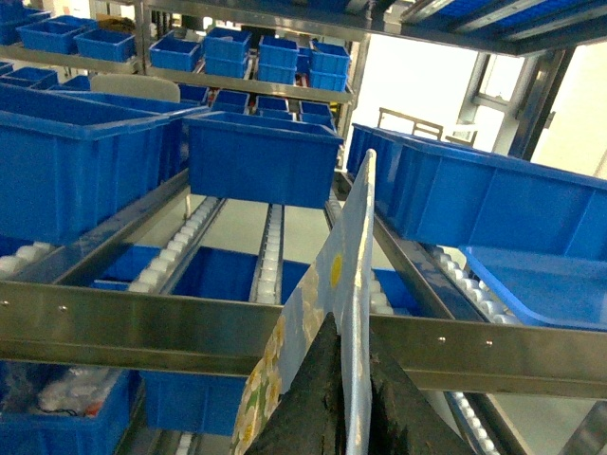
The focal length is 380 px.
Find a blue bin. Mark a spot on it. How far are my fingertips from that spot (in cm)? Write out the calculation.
Where the fingertips would meet: pixel (344, 321), depth ≈ 10.1 cm
Blue bin: pixel (245, 156), depth ≈ 78.8 cm
Ahead = object depth - fingertip depth = 78.8 - 10.1 = 68.7 cm
Right of the fingertips ≈ -14.5 cm
Down from the fingertips ≈ -18.7 cm
Straight-line distance = √(ahead² + right² + down²) = √(68.7² + (-14.5)² + (-18.7)²) = 72.7 cm
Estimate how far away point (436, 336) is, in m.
0.429
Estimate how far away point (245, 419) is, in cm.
19.5
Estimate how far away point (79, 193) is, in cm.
50.2
